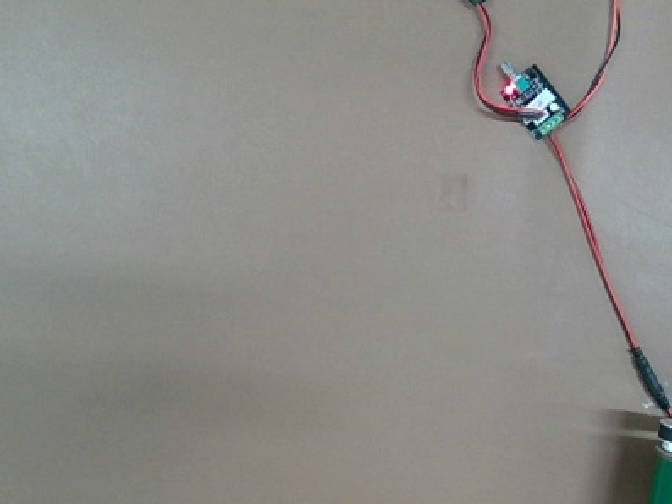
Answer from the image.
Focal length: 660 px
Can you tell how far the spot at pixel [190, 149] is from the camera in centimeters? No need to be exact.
about 55 centimetres
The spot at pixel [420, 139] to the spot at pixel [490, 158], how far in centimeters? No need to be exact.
about 6 centimetres
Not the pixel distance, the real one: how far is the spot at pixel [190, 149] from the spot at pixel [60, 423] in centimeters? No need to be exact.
about 26 centimetres
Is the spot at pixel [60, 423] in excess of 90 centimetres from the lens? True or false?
false
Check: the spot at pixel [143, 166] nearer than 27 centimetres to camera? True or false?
false
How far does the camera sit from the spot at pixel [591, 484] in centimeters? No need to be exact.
about 53 centimetres
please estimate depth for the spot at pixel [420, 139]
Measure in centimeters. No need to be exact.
about 53 centimetres
